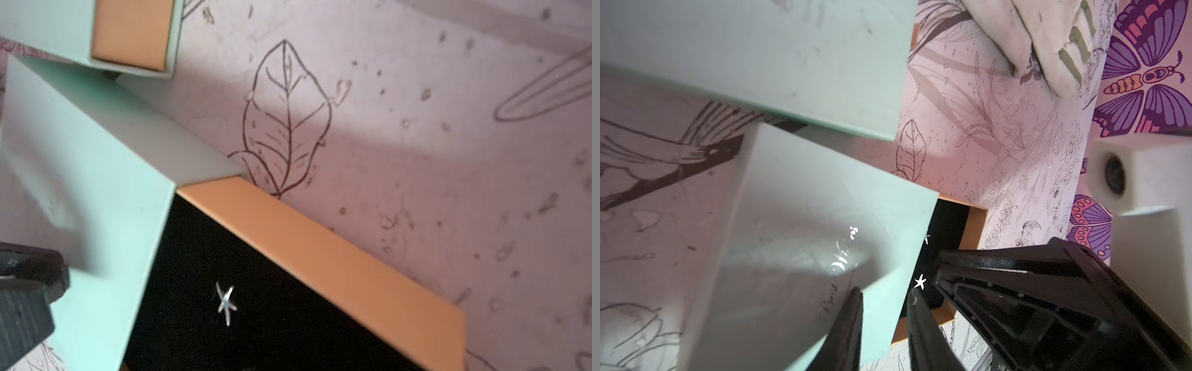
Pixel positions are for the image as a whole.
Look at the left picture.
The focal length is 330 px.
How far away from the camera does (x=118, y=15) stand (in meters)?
0.095

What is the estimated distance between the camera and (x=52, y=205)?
0.104 meters

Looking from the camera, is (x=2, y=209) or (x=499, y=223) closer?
(x=499, y=223)

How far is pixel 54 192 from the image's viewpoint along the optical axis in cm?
10.3

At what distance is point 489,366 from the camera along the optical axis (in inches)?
3.66

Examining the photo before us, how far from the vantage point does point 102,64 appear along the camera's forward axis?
0.093 m

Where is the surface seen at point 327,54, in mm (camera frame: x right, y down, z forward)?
(8, -34, 99)

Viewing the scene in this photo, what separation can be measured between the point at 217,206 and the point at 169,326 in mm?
54

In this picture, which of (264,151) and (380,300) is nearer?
(380,300)

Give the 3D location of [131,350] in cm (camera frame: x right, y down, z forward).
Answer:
(-6.4, 5.9, 11.7)

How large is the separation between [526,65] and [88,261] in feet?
0.415

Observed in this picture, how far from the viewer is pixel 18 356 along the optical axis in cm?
8.0

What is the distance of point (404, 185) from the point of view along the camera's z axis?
9.6 centimetres

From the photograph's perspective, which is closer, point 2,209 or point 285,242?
point 285,242

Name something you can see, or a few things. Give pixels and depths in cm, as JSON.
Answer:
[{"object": "mint sleeve", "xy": [104, 237], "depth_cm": 9.5}]

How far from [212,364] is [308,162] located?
6.7cm

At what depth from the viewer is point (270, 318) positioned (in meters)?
0.092
